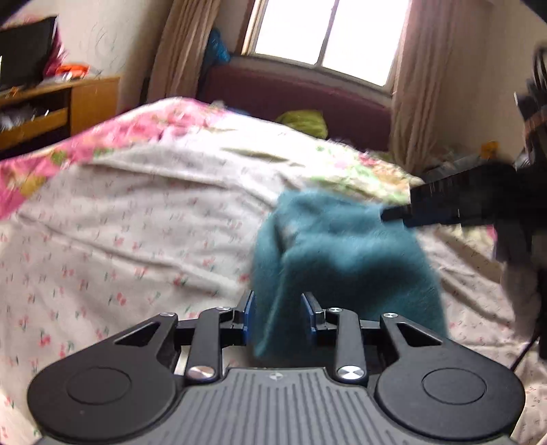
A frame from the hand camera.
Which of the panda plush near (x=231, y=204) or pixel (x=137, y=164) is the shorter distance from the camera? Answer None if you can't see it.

None

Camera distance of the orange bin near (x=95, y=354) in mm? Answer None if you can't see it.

None

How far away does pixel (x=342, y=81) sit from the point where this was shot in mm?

About 1830 millimetres.

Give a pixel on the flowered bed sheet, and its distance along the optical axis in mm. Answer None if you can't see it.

(x=136, y=222), 301 millimetres

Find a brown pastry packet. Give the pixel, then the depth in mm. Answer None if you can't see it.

None

